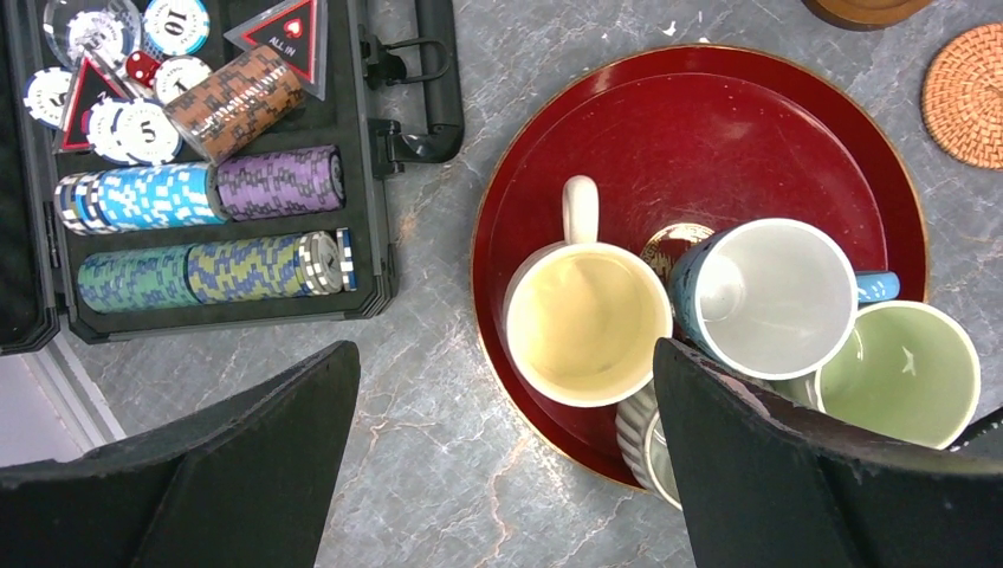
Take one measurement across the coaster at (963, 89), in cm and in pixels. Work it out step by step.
Physical span ~ 8.6 cm
Opposite edges: (962, 34), (962, 161)
Apparent span = 161 - 34 = 127 px
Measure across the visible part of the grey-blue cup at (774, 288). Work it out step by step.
Physical span ~ 8.4 cm
Opposite edges: (721, 232), (836, 352)
Apparent span = sqrt((836 - 721)**2 + (352 - 232)**2) = 166 px
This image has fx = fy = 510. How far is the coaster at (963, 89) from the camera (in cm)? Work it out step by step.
Distance from the camera = focal length * physical span / apparent span = 510 * 8.6 / 127 = 34.5 cm
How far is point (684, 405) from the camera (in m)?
0.12
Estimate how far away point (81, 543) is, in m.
0.06
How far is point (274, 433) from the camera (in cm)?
9.5
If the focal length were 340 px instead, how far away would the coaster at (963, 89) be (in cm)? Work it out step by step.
Distance from the camera = focal length * physical span / apparent span = 340 * 8.6 / 127 = 23.0 cm
